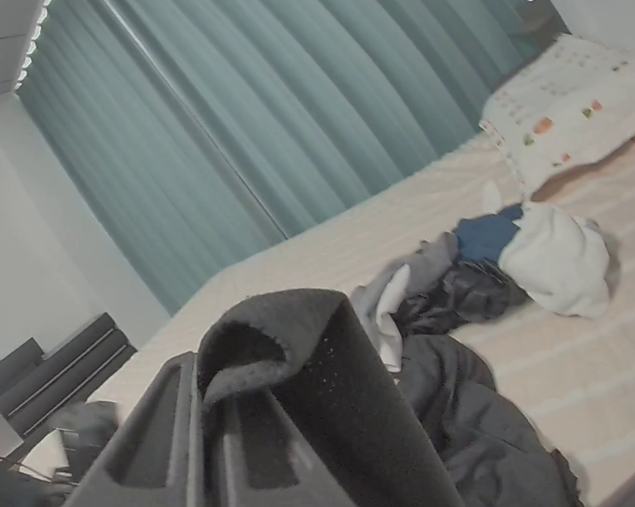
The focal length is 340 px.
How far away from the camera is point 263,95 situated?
1.697 meters

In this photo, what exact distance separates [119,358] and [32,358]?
0.742m

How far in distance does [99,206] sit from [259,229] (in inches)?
64.44

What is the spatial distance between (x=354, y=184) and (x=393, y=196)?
0.556m

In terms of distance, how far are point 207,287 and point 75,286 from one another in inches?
65.78

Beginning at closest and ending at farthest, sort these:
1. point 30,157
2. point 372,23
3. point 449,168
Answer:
point 449,168, point 372,23, point 30,157

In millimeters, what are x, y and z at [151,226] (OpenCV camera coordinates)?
(-1315, -187, 2529)

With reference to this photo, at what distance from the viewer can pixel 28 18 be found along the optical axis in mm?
1612

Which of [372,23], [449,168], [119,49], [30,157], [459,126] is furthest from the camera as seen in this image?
[30,157]

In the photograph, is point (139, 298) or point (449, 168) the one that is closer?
point (449, 168)

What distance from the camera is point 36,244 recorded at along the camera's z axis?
7.998ft

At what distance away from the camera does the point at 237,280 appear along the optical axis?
1638 millimetres

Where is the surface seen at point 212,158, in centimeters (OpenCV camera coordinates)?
(-64.0, -58.7, 201.0)

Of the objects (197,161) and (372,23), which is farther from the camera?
(197,161)

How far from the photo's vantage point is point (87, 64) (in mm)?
1845

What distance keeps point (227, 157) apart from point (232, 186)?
0.669 feet

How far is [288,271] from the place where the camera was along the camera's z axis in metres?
1.347

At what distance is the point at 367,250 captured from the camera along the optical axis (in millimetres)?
1073

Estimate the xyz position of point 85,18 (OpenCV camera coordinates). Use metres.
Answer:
(-1.542, -1.643, 1.636)

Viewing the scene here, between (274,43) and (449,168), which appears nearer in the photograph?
(449,168)

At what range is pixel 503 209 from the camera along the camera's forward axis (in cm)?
59.8

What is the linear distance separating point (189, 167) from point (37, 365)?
1.966 m

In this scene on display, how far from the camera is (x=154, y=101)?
1895 mm
